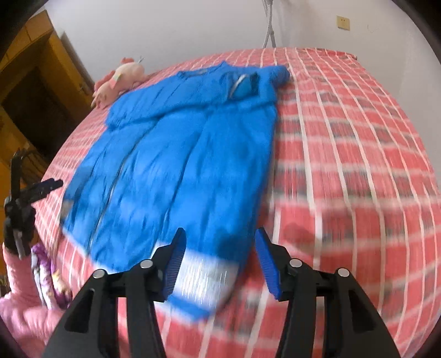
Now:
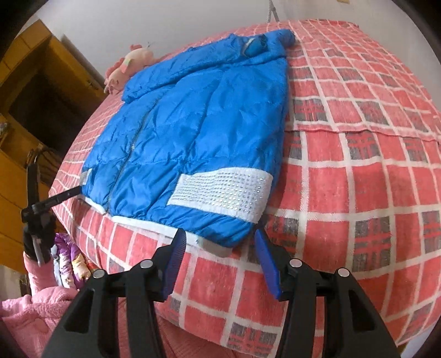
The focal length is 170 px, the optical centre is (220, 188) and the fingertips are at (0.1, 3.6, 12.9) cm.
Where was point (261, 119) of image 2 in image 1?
[235, 207]
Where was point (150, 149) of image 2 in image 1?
[126, 205]
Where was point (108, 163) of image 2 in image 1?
[87, 206]
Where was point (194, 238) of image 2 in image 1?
[169, 305]
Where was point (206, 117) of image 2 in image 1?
[181, 184]
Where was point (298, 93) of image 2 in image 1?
[282, 155]
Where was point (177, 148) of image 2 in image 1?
[152, 215]
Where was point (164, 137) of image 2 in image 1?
[140, 196]
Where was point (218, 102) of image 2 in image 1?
[195, 165]
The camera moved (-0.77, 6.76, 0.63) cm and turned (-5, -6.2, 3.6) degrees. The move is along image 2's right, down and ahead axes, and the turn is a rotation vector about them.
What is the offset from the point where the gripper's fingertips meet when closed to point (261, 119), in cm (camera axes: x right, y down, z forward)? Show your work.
Match in image 1: (235, 207)
Lens distortion: small
Corrected for the turn = (235, 207) rotated by (5, 6.2, -3.6) degrees = (254, 191)
Shift in y = 191 - 119 = 72 px
Pixels from centre = 191 - 188 = 3 px
Depth = (focal length · move down - pixels from centre · move ahead) / shift = (170 · 6.76 - 3 · 0.63) / 72 = (1149.2 - 1.89) / 72 = 1147.31 / 72 = 15.9 cm
Right of the camera ≈ 4.2 cm
Down from the camera ≈ -7.0 cm
From the fingertips = (right, down, depth) - fingertips = (4.2, -7.0, 15.9) - (0.1, 3.6, 12.9) = (4.1, -10.6, 3.0) cm
Between the fingers? no
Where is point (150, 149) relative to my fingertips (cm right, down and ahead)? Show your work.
Match in image 1: (126, 205)
Lens distortion: too large to triangulate
Depth by eye ≈ 22.0 cm
Right of the camera ≈ -9.9 cm
Down from the camera ≈ -5.5 cm
From the fingertips = (right, down, depth) - fingertips = (-9.9, -5.5, 22.0) - (0.1, 3.6, 12.9) = (-10.0, -9.1, 9.1) cm
Between the fingers? no
